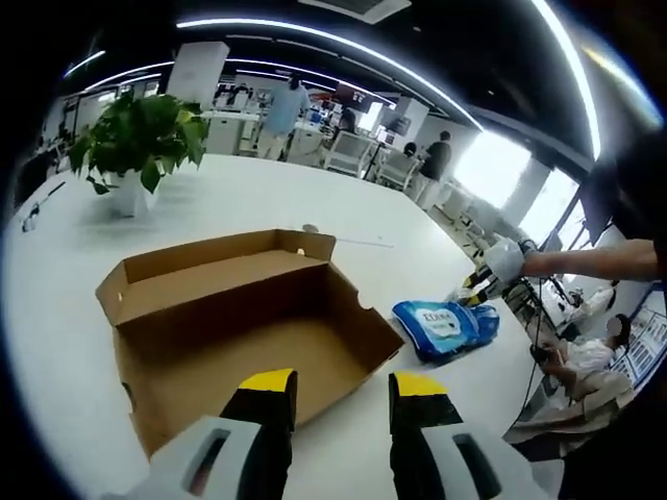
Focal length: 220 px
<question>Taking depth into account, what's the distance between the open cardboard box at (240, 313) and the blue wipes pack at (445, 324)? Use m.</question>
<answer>0.345</answer>
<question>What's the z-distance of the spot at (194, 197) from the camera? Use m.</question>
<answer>0.468</answer>
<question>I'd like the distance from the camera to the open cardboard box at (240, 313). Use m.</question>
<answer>0.249</answer>
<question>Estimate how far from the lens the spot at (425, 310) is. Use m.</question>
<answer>0.389</answer>
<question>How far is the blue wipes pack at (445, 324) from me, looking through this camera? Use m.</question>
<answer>0.371</answer>
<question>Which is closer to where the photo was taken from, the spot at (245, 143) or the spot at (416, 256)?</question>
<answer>spot at (416, 256)</answer>
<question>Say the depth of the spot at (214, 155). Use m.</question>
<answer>0.740</answer>
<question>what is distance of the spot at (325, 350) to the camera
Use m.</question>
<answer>0.299</answer>
